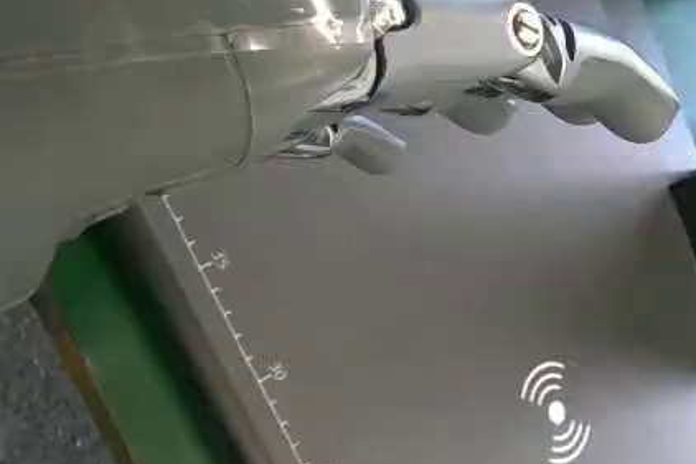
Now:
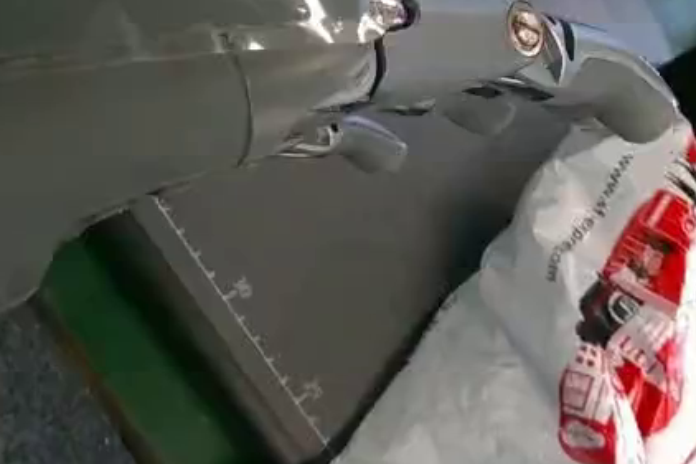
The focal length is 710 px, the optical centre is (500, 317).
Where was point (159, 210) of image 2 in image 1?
[207, 290]
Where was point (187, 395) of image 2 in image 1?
out of view
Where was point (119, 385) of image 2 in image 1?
[143, 455]
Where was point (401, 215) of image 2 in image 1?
[433, 308]
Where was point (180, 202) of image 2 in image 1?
[228, 283]
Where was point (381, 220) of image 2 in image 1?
[414, 312]
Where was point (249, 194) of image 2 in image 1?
[294, 279]
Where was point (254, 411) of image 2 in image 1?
out of view
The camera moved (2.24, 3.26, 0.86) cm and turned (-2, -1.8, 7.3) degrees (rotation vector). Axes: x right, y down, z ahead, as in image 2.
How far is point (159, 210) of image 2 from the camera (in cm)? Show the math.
In image 1: (207, 290)
Lens distortion: small
With the camera's turn undone = (207, 290) rotated by (2, 1.8, -7.3) degrees = (230, 301)
Parallax in y = 301 - 210 = 91 px
Pixels from centre = 301 - 317 = -16 px
Depth = (focal length · move down - pixels from centre · move ahead) / parallax = (710 · 3.26 - (-16) · 0.86) / 91 = (2314.6 - (-13.76)) / 91 = 2328.36 / 91 = 25.6 cm
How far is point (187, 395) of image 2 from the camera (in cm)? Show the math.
In image 1: out of view, so can't triangulate
Depth ≈ 26.5 cm
